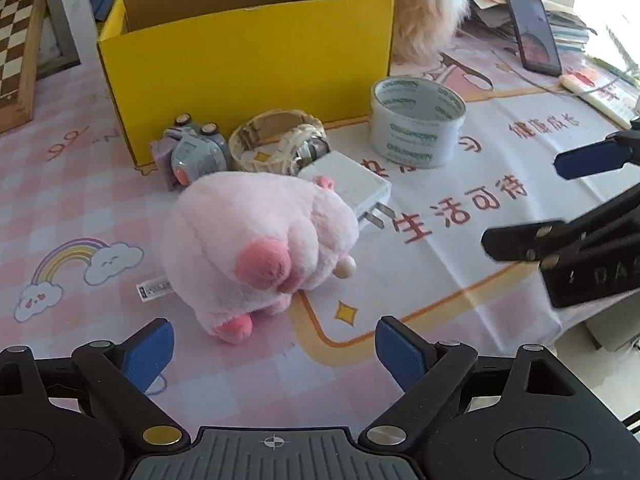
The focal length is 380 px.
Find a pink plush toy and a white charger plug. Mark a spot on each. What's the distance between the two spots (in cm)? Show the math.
Pink plush toy: pixel (260, 249), depth ≈ 15.1 cm
White charger plug: pixel (352, 187), depth ≈ 24.3 cm
Offset in the image plane ≈ 6.6 cm
Depth offset = 24.3 − 15.1 = 9.2 cm
Straight-line distance = √(offset in the image plane² + depth offset²) = √(6.6² + 9.2²) = 11.3 cm
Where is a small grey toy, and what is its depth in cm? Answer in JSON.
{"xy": [190, 154], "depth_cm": 26.4}
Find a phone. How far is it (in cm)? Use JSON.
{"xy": [534, 34], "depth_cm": 44.4}
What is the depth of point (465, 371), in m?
0.08
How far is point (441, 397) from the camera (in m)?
0.07
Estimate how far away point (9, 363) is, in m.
0.07
